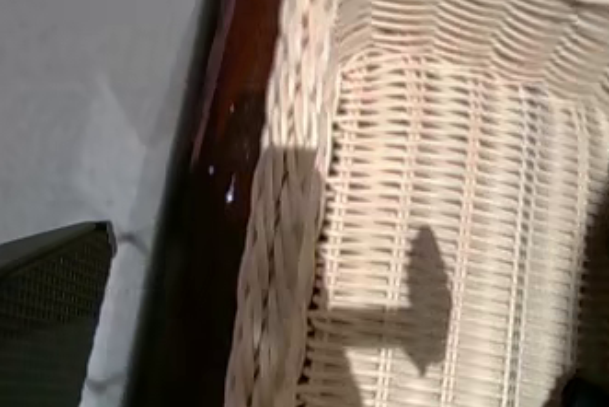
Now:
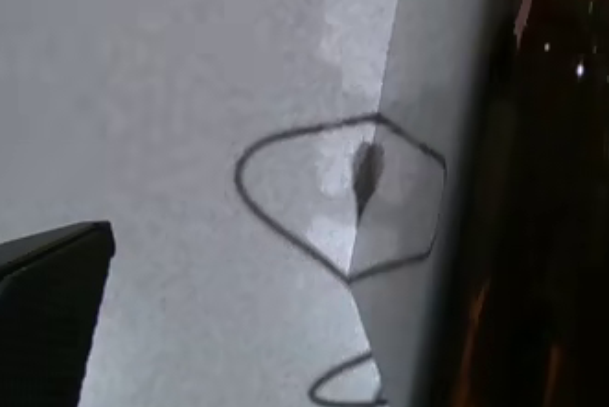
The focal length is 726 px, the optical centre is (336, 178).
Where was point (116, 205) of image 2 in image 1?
out of view
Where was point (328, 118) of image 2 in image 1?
hidden
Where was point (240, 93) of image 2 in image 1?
out of view
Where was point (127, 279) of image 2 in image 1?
out of view
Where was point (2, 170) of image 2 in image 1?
out of view
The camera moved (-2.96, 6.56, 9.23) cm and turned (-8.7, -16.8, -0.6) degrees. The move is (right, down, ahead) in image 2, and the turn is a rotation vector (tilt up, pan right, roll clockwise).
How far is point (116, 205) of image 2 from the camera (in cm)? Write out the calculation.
Match in image 1: out of view, so can't triangulate
Depth by eye ≈ 51.3 cm
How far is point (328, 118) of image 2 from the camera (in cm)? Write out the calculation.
Match in image 1: hidden, so can't triangulate
Depth by eye ≈ 50.4 cm
